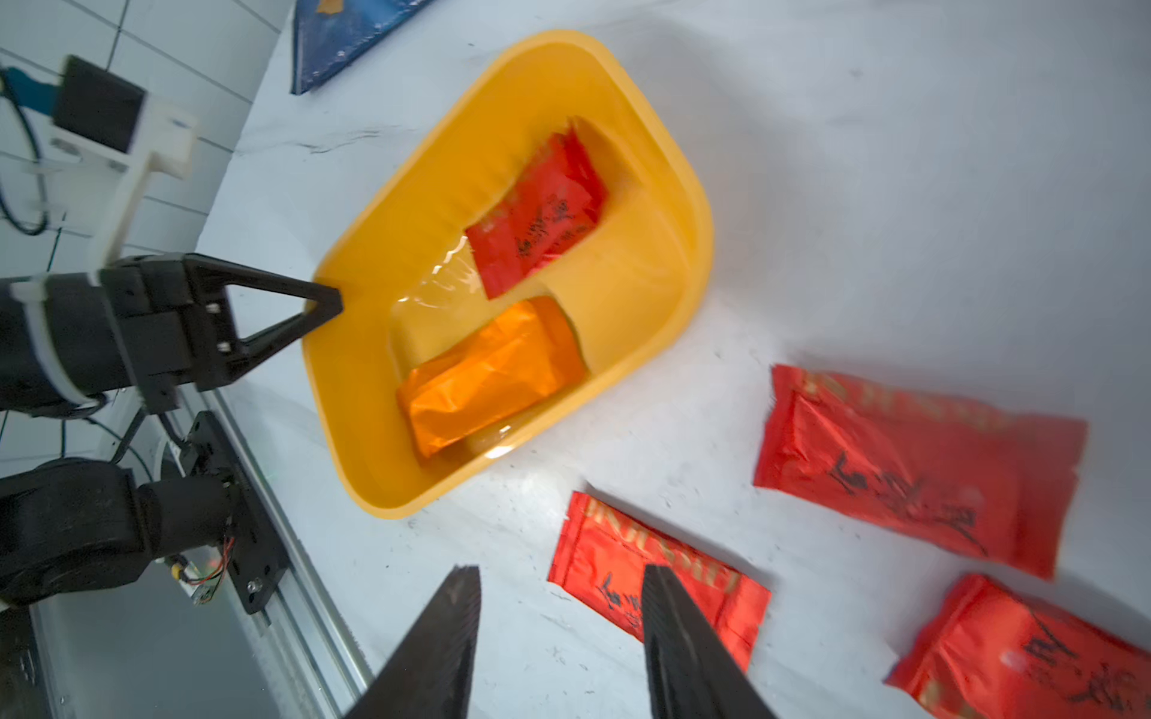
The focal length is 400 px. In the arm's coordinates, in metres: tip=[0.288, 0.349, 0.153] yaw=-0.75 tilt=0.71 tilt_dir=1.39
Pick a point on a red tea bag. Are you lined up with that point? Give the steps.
Red tea bag: at (957, 473)
Where the gripper would land if it went straight down: (673, 491)
Offset right in the picture: about 0.109 m
Offset up in the picture: about 0.019 m
Picture right, in the arm's axes = (cos(yaw), sin(yaw)) = (cos(-0.75), sin(-0.75)) = (0.732, -0.682)
Picture up, in the arm's axes = (-sin(yaw), cos(yaw)) = (0.682, 0.732)
Move = offset right * picture right + offset up * picture up = 0.109 * (0.732, -0.682) + 0.019 * (0.682, 0.732) = (0.093, -0.060) m
Goal = tip + move = (0.288, 0.349) + (0.093, -0.060) = (0.381, 0.289) m
Length of the move = sqrt(0.093^2 + (-0.060)^2) = 0.111 m
Lined up (within 0.02 m)? 0.111 >= 0.02, so no
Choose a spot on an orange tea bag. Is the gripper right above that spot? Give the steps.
Orange tea bag: at (517, 360)
Where the gripper would land if it went straight down: (673, 491)
Offset right in the picture: about -0.084 m
Offset up in the picture: about 0.067 m
Picture right, in the arm's axes = (cos(yaw), sin(yaw)) = (cos(-0.75), sin(-0.75)) = (0.732, -0.682)
Picture up, in the arm's axes = (-sin(yaw), cos(yaw)) = (0.682, 0.732)
Move = offset right * picture right + offset up * picture up = -0.084 * (0.732, -0.682) + 0.067 * (0.682, 0.732) = (-0.016, 0.106) m
Goal = tip + move = (0.288, 0.349) + (-0.016, 0.106) = (0.272, 0.455) m
Length of the move = sqrt((-0.016)^2 + 0.106^2) = 0.107 m
Lined up (within 0.02 m)? 0.107 >= 0.02, so no
